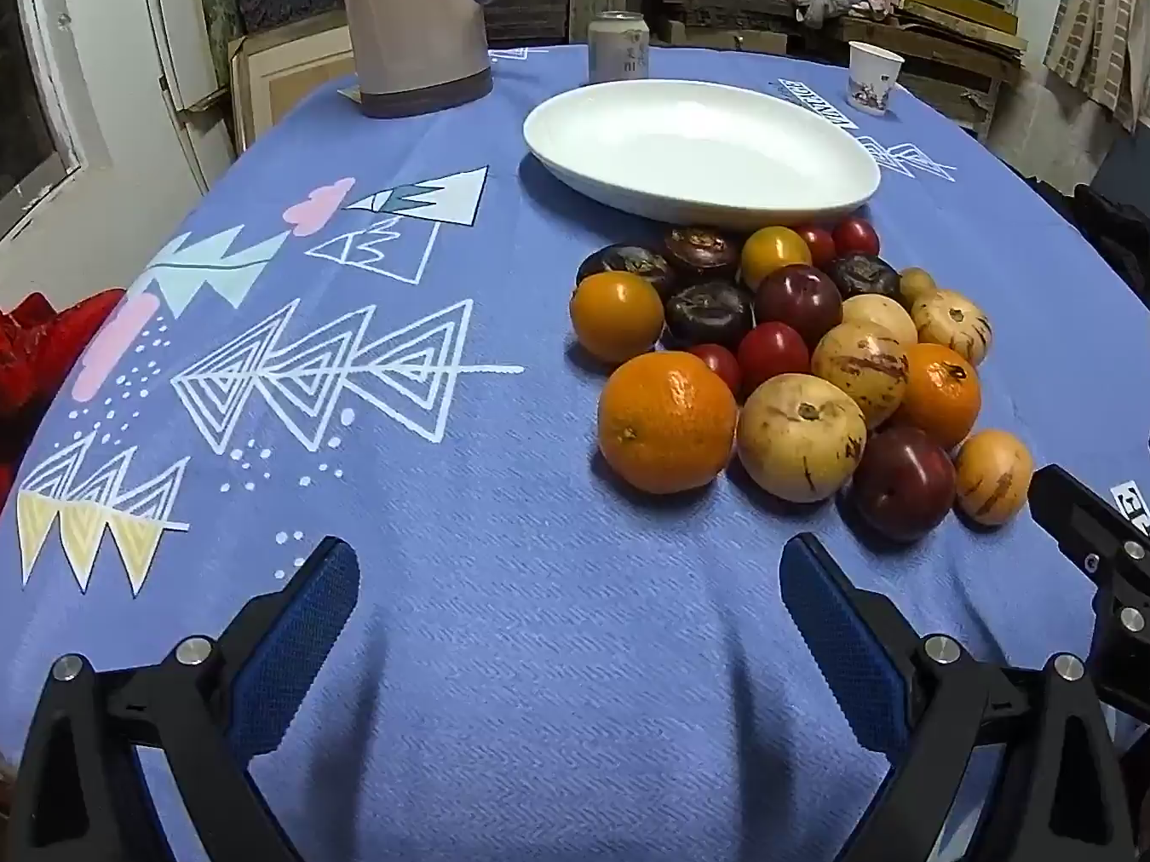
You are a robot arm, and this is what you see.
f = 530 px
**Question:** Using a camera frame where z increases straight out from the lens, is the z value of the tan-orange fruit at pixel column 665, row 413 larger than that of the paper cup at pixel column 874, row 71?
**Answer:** No.

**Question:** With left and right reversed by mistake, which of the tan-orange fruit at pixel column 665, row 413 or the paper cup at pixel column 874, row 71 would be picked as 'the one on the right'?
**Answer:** The tan-orange fruit.

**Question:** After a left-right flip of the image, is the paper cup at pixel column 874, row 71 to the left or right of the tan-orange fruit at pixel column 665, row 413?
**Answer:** Left.

